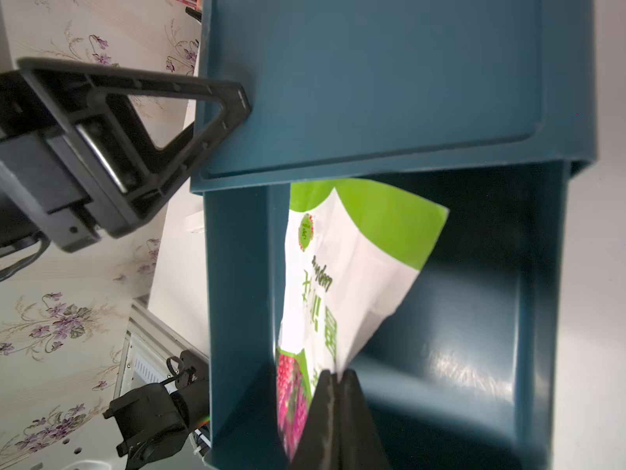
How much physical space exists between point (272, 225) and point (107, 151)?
113 millimetres

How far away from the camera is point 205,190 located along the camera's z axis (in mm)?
161

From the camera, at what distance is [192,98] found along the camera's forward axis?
13.8 centimetres

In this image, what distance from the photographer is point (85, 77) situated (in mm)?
115

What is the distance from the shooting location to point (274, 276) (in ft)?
0.719

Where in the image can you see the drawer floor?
[474,325]

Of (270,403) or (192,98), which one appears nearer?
(192,98)

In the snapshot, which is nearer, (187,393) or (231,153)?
(231,153)

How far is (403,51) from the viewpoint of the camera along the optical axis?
106 millimetres

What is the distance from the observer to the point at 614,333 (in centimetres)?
21.0

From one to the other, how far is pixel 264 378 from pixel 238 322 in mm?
55

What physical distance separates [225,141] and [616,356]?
1.147 feet

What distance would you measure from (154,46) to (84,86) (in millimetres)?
590

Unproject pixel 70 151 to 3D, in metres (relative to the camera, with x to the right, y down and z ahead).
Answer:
(-0.097, -0.031, 0.112)

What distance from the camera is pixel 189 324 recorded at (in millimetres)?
516

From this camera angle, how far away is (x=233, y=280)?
0.635ft

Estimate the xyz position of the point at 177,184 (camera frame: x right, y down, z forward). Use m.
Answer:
(-0.069, -0.024, 0.140)

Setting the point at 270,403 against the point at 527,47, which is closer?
the point at 527,47
